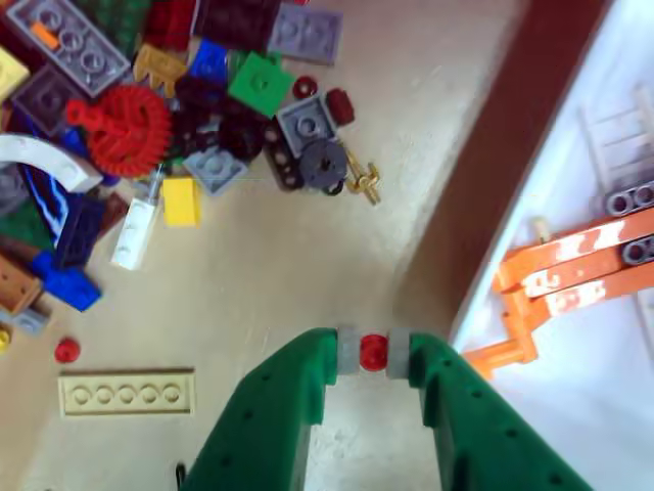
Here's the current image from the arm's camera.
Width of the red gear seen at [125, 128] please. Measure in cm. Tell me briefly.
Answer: Something like 3.2 centimetres.
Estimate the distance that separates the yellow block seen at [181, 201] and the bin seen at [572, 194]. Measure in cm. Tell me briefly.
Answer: Looks like 14.7 centimetres.
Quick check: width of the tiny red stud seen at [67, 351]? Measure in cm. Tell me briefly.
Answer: I'd estimate 1.1 centimetres.
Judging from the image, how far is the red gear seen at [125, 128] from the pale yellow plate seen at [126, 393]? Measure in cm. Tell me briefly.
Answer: They're about 10.9 centimetres apart.
